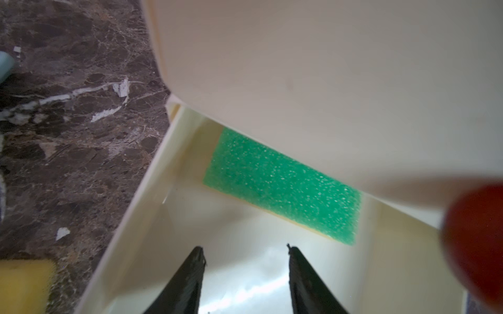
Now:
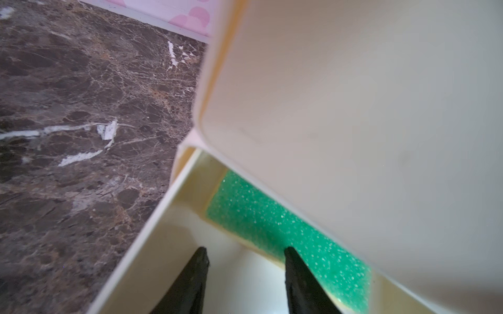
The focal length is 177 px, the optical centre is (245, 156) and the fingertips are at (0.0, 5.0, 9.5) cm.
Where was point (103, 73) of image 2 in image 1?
[106, 34]
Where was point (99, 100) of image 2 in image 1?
[109, 61]
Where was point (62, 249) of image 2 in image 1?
[109, 183]
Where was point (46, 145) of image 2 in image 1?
[78, 106]
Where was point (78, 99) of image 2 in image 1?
[91, 62]
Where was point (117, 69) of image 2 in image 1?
[118, 28]
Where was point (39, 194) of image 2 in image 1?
[83, 144]
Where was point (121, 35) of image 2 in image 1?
out of view
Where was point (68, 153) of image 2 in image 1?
[95, 111]
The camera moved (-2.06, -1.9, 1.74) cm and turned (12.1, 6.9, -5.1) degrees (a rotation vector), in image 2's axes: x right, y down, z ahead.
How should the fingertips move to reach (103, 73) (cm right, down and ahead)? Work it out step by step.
In image 1: (106, 34)
Lens distortion: small, but non-square pixels can throw off triangulation
Estimated depth ≈ 19.0 cm
Right of the camera ≈ -15.3 cm
Down from the camera ≈ -8.4 cm
Offset = (right, down, depth) - fingertips = (-15.3, -8.4, 19.0) - (0.0, 5.0, 9.5) = (-15.3, -13.4, 9.5) cm
Would closing now pinch that exact spot? no
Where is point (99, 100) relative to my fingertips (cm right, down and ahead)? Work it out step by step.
In image 1: (109, 61)
Lens distortion: small, but non-square pixels can throw off triangulation
Estimated depth ≈ 17.9 cm
Right of the camera ≈ -14.8 cm
Down from the camera ≈ -5.4 cm
Offset = (right, down, depth) - fingertips = (-14.8, -5.4, 17.9) - (0.0, 5.0, 9.5) = (-14.8, -10.4, 8.4) cm
Would closing now pinch that exact spot? no
